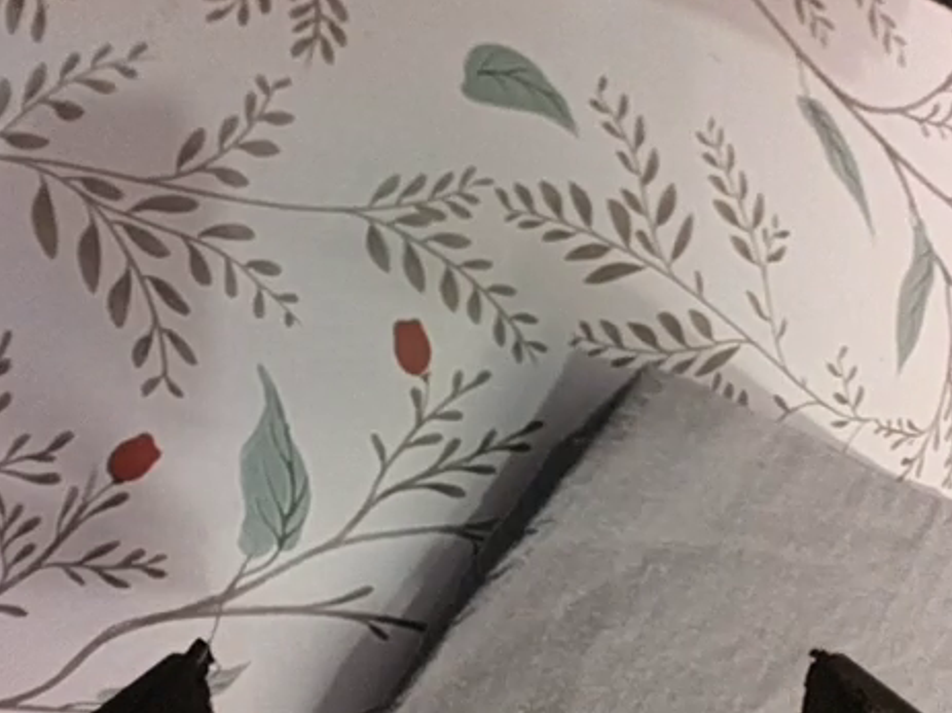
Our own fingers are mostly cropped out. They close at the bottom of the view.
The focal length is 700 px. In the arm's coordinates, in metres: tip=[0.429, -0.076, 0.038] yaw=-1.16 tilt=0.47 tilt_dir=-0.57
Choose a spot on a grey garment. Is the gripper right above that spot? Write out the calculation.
Grey garment: at (613, 691)
Where the gripper would land: (432, 590)
Gap right in the image ~ 0.041 m
Gap up in the image ~ -0.039 m
Image right, in the arm's axes = (cos(yaw), sin(yaw)) = (cos(-1.16), sin(-1.16)) = (0.399, -0.917)
Image up, in the arm's axes = (-sin(yaw), cos(yaw)) = (0.917, 0.399)
Move = gap right * image right + gap up * image up = 0.041 * (0.399, -0.917) + (-0.039) * (0.917, 0.399) = (-0.019, -0.053) m
New position = tip + move = (0.429, -0.076) + (-0.019, -0.053) = (0.410, -0.129) m
Distance to move = sqrt((-0.019)**2 + (-0.053)**2) = 0.056 m
Lined up (within 0.02 m)? 0.056 >= 0.02, so no
